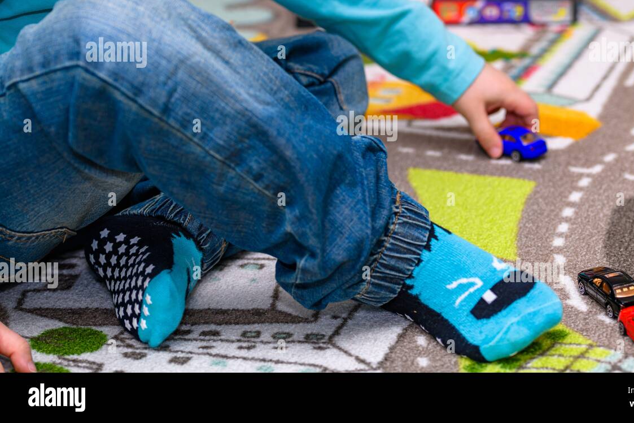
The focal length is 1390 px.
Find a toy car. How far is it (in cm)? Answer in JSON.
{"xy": [611, 289], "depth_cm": 114.1}
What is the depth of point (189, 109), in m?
1.007
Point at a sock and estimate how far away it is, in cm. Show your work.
Position in the image: (475, 300)
Edge pixels: (410, 275), (550, 328)
Span in pixels = sqrt((550 - 410)**2 + (328 - 275)**2) = 150 px
Physical span ~ 11.9 cm
Depth = focal length * physical span / span in pixels = 1390 * 11.9 / 150 = 110.3 cm
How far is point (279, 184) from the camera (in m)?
1.026
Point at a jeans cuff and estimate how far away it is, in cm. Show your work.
Position in the image: (396, 251)
Edge pixels: (373, 305), (417, 202)
Span in pixels = sqrt((417 - 373)**2 + (305 - 202)**2) = 112 px
Physical span ~ 8.9 cm
Depth = focal length * physical span / span in pixels = 1390 * 8.9 / 112 = 110.5 cm
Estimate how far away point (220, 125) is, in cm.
100.8
